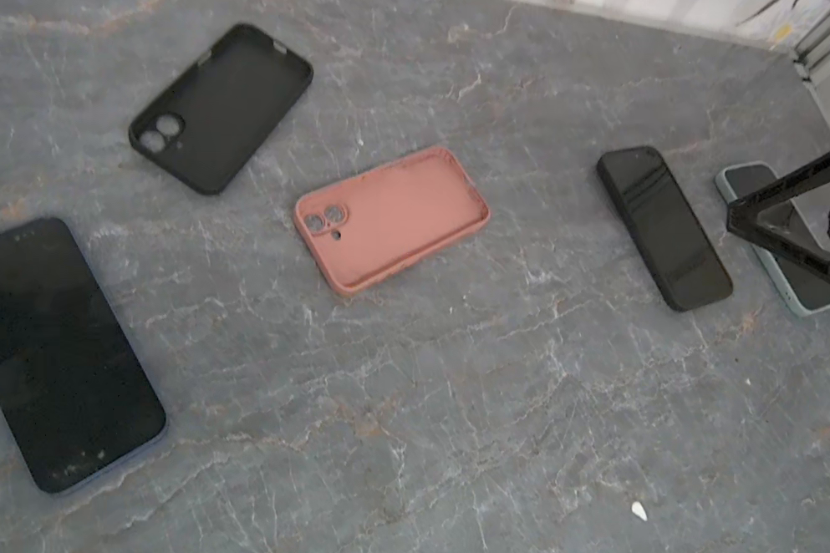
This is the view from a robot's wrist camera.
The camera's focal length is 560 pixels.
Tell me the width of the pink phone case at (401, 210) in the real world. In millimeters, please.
78 millimeters

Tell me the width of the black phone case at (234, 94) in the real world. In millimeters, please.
78 millimeters

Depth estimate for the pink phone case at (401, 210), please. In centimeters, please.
42.8 centimeters

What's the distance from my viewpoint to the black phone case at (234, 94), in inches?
16.8 inches

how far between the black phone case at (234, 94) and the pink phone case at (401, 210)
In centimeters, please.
15.2 centimeters

